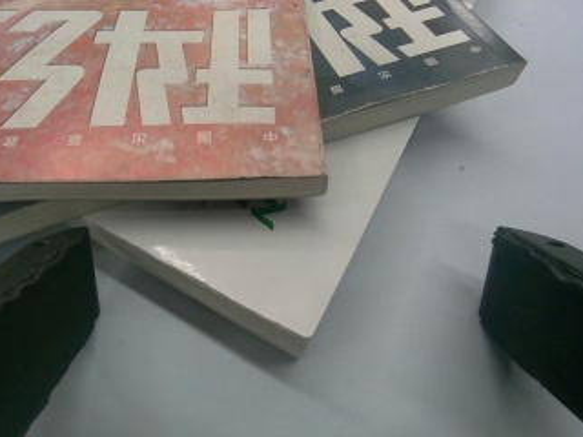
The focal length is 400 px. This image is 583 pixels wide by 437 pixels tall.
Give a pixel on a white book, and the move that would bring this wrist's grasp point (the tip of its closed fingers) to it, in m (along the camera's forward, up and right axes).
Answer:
(250,264), offset (-0.031, -0.003, -0.006)

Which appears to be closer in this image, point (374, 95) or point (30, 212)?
point (30, 212)

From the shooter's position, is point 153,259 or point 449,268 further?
point 449,268

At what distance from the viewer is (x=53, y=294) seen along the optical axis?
0.206 ft

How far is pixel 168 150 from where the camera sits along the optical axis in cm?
7.7

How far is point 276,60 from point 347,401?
0.078 metres

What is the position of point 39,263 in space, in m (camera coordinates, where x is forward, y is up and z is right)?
(0.062, -0.007, -0.042)

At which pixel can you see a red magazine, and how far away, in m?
(95, 90), 0.083 m

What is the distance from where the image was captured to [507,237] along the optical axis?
8.0 centimetres

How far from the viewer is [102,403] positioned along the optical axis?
81mm

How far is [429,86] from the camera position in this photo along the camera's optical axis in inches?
3.93

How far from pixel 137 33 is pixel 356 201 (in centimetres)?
6.7

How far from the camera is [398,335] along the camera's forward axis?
0.095 m

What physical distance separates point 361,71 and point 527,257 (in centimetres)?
5.7

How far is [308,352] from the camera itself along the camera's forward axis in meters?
0.091

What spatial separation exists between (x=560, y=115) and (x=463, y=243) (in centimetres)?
6.3

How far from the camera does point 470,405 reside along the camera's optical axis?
0.089 meters

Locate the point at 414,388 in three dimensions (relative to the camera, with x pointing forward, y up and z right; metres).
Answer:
(0.089, -0.037, 0.027)
